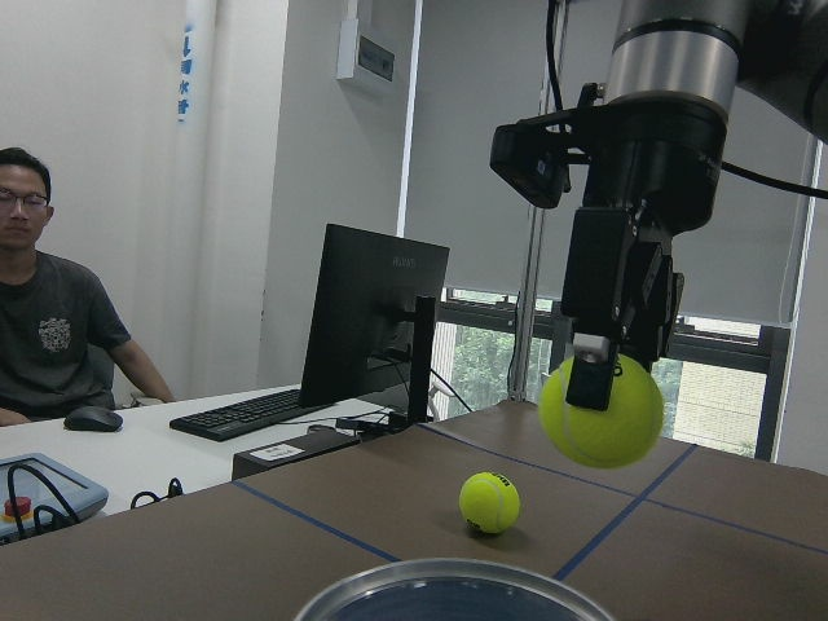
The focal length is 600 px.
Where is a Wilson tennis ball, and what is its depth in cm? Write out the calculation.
Location: (597, 439)
Edge pixels: (540, 417), (662, 408)
Size in pixels = √((662 − 540)² + (417 − 408)²) = 122 px
Real size ≈ 6.6 cm
Distance = focal length × real size ÷ size in pixels = 600 × 6.6 ÷ 122 = 32.5 cm
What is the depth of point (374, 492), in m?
0.771
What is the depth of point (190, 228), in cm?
251.7
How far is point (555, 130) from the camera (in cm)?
38.9
